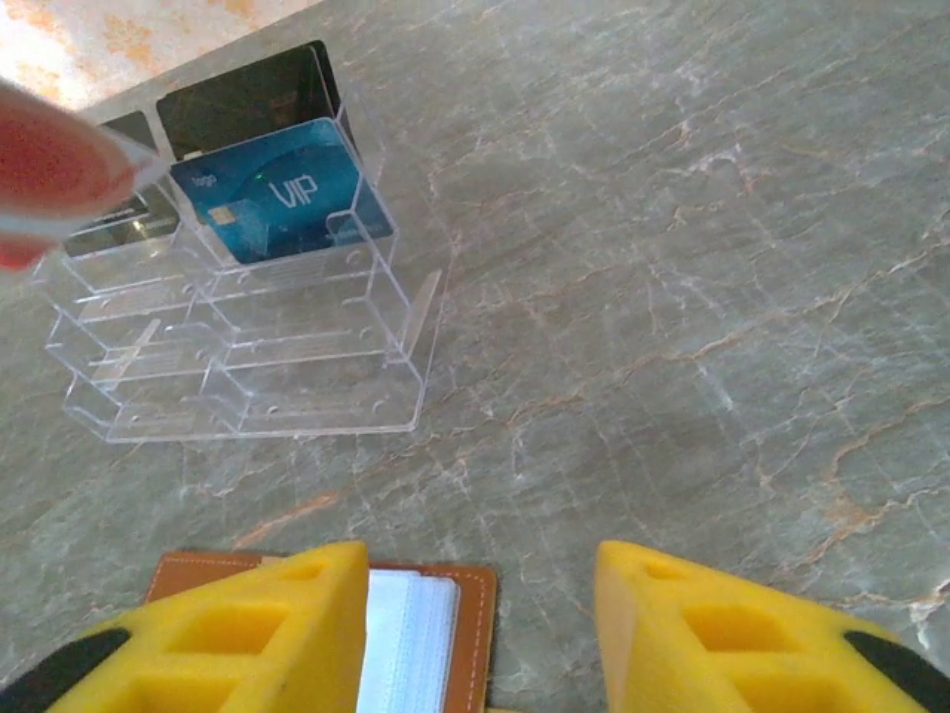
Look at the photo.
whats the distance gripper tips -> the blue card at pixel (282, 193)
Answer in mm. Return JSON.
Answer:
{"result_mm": 197}
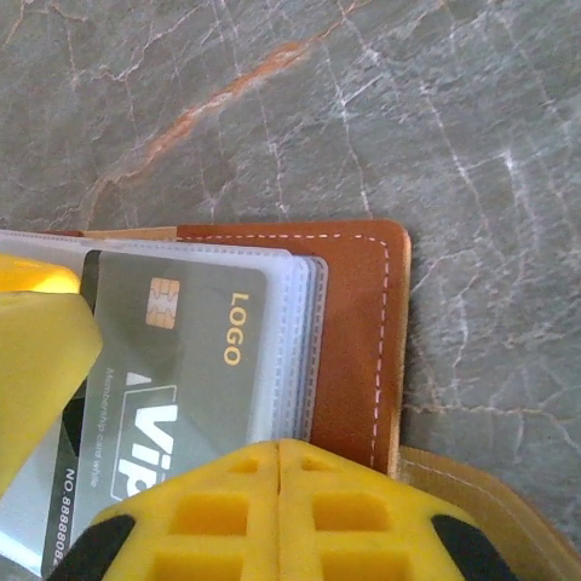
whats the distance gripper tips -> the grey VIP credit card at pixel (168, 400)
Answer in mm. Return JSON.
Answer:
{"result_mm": 29}
